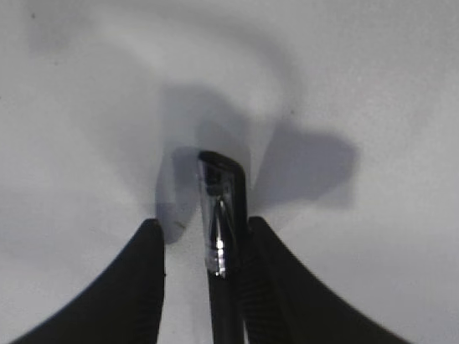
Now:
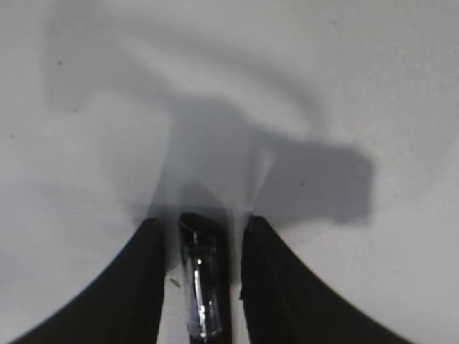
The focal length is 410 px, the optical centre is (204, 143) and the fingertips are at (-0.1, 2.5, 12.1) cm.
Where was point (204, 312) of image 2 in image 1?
[222, 248]
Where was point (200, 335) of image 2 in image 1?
[218, 270]
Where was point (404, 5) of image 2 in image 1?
out of view
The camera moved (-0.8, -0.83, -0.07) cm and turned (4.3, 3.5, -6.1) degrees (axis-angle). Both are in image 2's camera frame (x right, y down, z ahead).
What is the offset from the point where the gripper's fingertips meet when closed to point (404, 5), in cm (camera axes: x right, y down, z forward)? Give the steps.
Match in image 1: out of view, so can't triangulate
Depth by eye ≈ 10.4 cm
Right of the camera = (x - centre x) * depth / focal length = (404 - 204) * 10.4 / 410 = 5.1 cm
Down from the camera = (y - centre y) * depth / focal length = (5 - 143) * 10.4 / 410 = -3.5 cm
Offset = (right, down, depth) - fingertips = (5.1, -3.5, 10.4) - (-0.1, 2.5, 12.1) = (5.2, -6.0, -1.7) cm
Between the fingers? no
